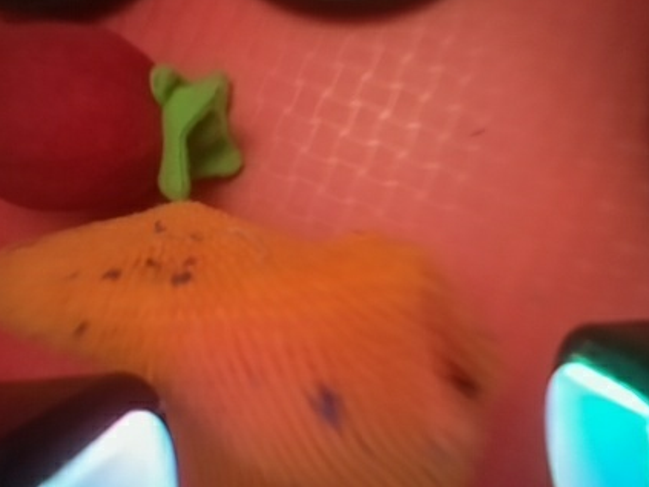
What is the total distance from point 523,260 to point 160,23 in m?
0.117

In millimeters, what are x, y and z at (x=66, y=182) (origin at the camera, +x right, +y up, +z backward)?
(-56, 13, -111)

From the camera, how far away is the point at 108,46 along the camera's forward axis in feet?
0.372

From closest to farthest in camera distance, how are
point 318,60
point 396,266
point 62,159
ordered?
point 396,266 → point 62,159 → point 318,60

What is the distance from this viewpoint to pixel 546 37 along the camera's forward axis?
12.5cm

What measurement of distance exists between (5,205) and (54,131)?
0.053m

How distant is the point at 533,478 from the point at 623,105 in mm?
97

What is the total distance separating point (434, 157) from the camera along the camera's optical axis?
0.128 meters

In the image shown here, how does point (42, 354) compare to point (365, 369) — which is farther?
point (42, 354)

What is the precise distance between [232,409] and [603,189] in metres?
0.105

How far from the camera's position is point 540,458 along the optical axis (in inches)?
4.75

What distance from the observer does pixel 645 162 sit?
4.74 inches

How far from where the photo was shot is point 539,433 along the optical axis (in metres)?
0.121

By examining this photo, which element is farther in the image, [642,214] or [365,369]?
[642,214]

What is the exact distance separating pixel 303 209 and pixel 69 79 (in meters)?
0.060

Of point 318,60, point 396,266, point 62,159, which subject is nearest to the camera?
point 396,266

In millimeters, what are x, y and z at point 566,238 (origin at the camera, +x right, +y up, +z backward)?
(61, 1, -122)

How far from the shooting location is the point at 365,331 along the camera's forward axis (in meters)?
0.061

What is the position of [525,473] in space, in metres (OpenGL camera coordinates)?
(0.049, -0.057, -0.121)

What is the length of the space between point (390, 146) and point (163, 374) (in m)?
0.082

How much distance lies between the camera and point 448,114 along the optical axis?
128 mm

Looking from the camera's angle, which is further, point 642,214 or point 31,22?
point 31,22

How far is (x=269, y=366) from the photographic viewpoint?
6.4 cm
